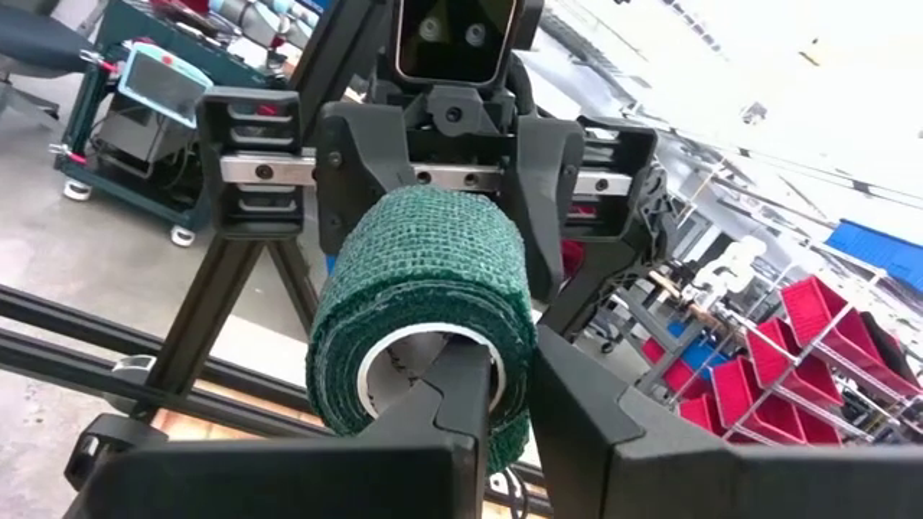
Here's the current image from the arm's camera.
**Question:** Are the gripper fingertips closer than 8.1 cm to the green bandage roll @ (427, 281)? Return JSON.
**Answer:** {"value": true}

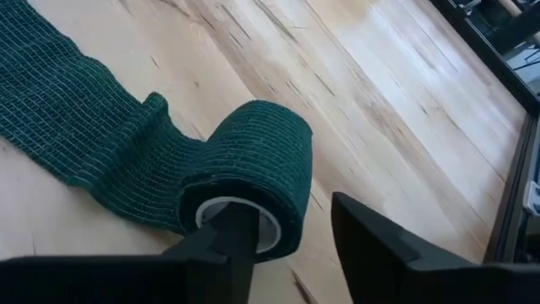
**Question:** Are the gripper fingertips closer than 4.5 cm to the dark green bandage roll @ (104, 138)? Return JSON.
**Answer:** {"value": false}

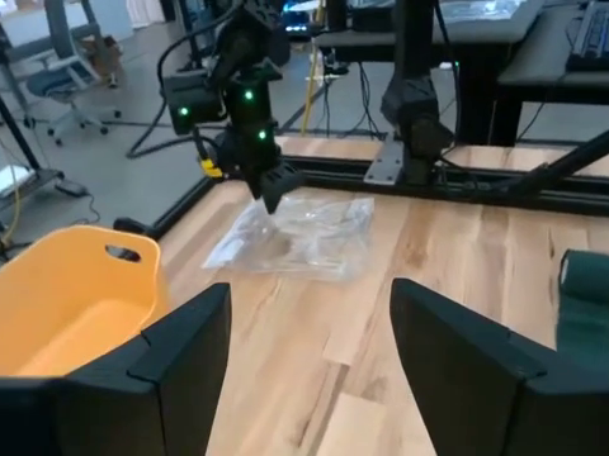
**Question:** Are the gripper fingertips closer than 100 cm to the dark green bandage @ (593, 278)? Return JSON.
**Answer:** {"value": true}

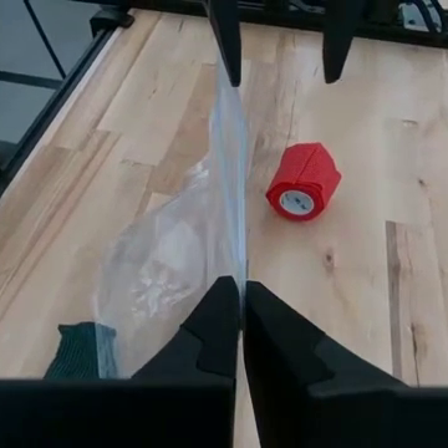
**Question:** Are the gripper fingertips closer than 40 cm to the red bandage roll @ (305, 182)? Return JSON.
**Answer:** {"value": true}

